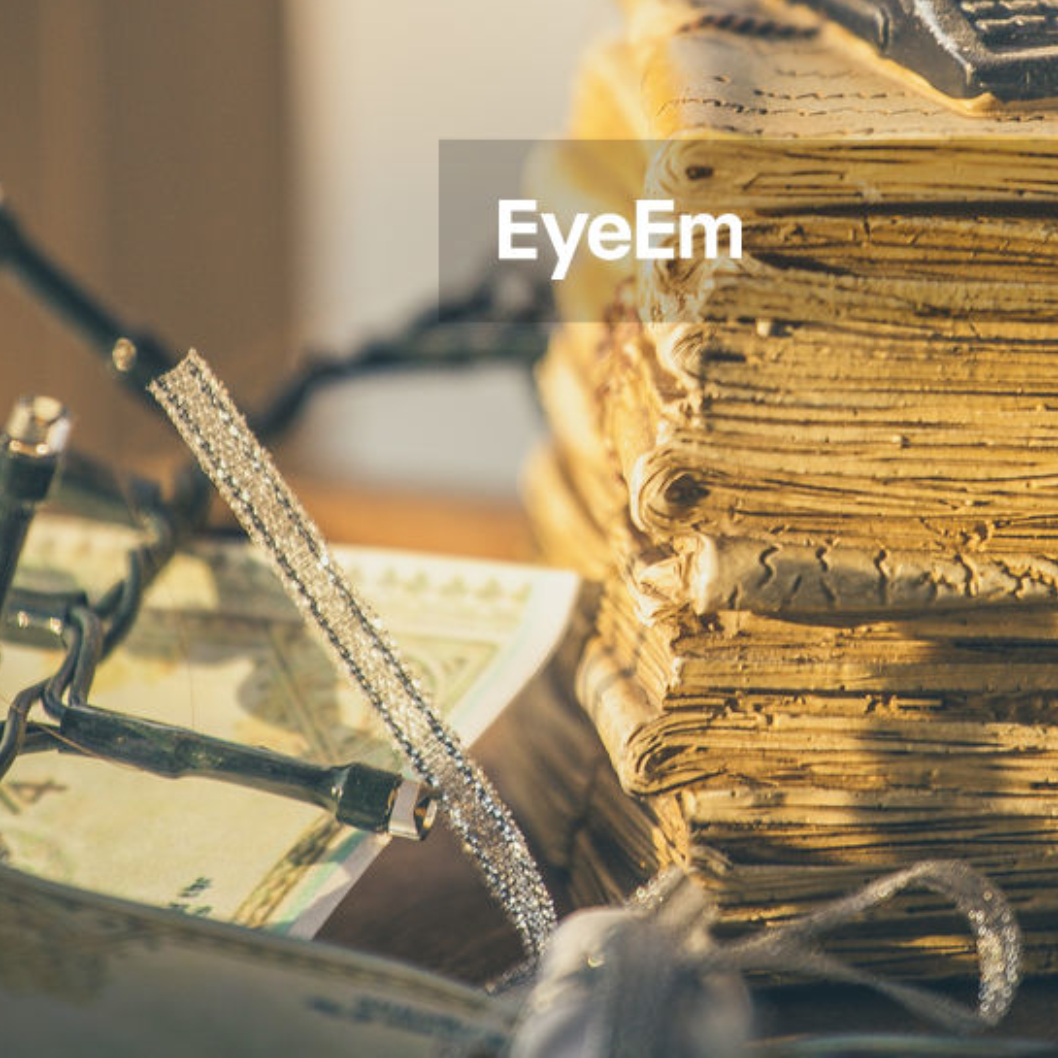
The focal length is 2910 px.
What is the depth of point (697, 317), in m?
0.23
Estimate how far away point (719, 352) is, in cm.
22.7
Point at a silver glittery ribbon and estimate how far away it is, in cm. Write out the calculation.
Position in the image: (356, 641)
Edges: (175, 367), (548, 934)
Span in pixels = √((548 − 175)² + (934 − 367)²) = 679 px
Actual span ≈ 5.6 cm
Distance from the camera = focal length × actual span / span in pixels = 2910 × 5.6 / 679 = 24.0 cm
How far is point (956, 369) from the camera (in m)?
0.23
